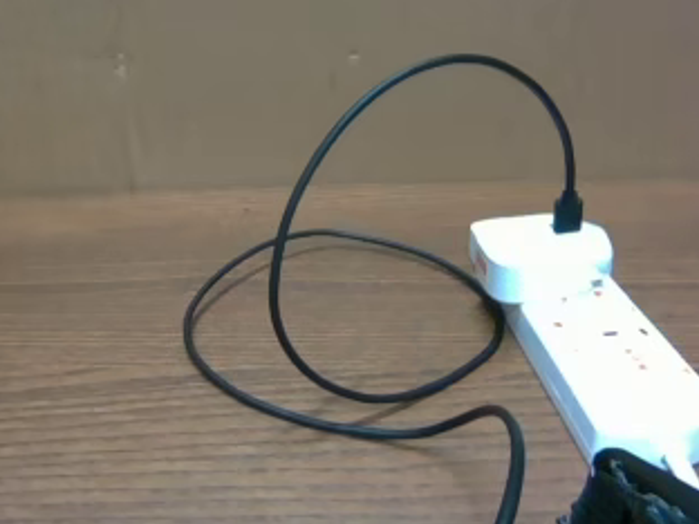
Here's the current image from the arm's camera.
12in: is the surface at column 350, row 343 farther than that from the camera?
Yep.
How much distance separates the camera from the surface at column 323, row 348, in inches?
16.7in.
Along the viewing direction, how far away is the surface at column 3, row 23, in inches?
21.5in.
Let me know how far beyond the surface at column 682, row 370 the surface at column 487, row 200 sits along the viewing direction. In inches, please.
8.9in.
